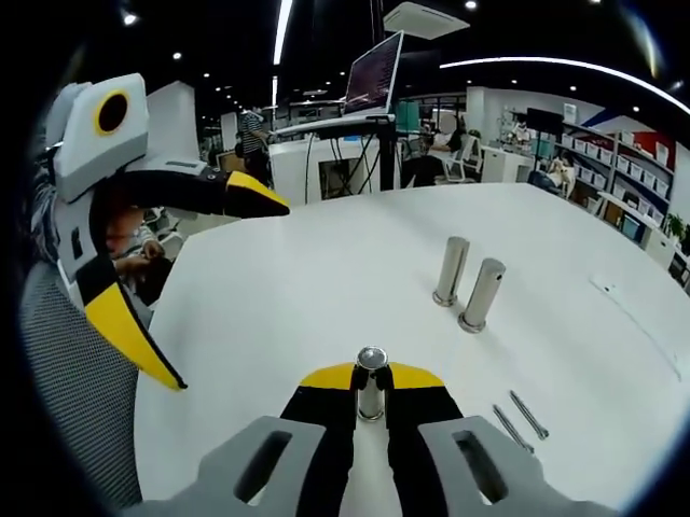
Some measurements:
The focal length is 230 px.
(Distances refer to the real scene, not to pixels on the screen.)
Measure point x=340, y=382 to point x=235, y=349, straight line. Reply in plain English.
approx 12.6cm
In this picture, how far from the camera is point x=340, y=382? Reply in plain English.
That's 8.8cm.
I'd like the distance from the camera to point x=389, y=298. Reply in plain English.
It's roughly 21.9cm from the lens.
From the camera, how far is point x=238, y=299? Reply in plain English.
Depth: 21.7cm.
Based on this photo, what's the distance between point x=484, y=190 and point x=238, y=299? Reply in plain English.
Approximately 66.6cm.
